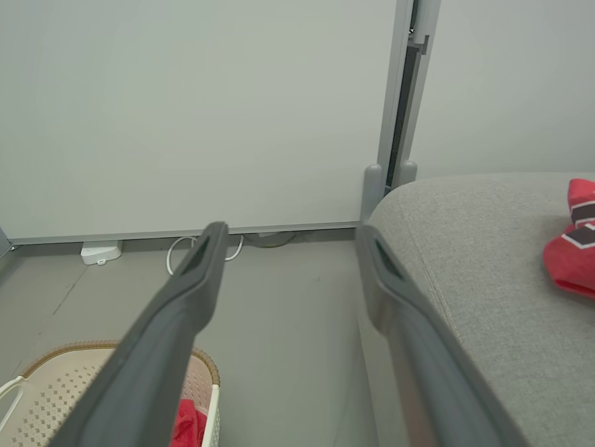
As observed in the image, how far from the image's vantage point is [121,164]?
0.70 m

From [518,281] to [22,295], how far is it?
0.99 m

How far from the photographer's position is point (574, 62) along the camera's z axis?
0.61m

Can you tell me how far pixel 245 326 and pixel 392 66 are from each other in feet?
1.95

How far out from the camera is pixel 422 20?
565 mm

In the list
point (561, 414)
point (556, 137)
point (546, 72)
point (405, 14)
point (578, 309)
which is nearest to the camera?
point (561, 414)

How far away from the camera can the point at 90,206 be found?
0.76m

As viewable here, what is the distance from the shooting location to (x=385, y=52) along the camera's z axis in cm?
58.9

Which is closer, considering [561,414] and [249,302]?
[561,414]

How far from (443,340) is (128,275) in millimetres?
876

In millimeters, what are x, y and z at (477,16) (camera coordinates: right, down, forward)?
(320, -369, 560)

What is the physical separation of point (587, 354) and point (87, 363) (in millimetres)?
609

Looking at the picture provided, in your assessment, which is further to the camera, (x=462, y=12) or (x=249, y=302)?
(x=249, y=302)

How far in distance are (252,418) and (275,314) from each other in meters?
0.21

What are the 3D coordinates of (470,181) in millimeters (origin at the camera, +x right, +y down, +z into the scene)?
(242, -58, 453)

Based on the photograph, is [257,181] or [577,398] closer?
[577,398]

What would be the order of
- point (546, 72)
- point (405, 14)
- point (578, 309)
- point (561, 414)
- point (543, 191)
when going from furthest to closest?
point (546, 72)
point (405, 14)
point (543, 191)
point (578, 309)
point (561, 414)

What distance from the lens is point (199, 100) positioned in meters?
0.63

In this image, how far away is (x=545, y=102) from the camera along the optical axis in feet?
2.17

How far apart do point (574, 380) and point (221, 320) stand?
23.57 inches

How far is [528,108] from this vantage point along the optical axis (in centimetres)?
66.6

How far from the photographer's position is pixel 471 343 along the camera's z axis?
26.6 centimetres

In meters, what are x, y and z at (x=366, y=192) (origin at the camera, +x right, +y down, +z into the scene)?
(0.163, -0.074, 0.775)
